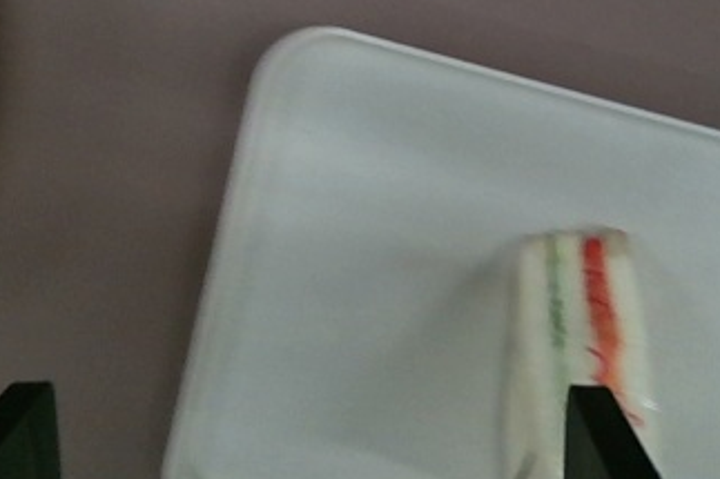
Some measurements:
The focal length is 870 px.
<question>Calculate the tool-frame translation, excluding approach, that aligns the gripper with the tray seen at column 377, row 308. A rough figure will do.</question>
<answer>right: 1 centimeter and down: 8 centimeters</answer>
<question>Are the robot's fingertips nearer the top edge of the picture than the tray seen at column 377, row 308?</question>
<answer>no</answer>
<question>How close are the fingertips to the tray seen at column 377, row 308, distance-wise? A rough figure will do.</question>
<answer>25 centimeters</answer>
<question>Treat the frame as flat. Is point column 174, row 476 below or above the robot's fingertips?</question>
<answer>below</answer>
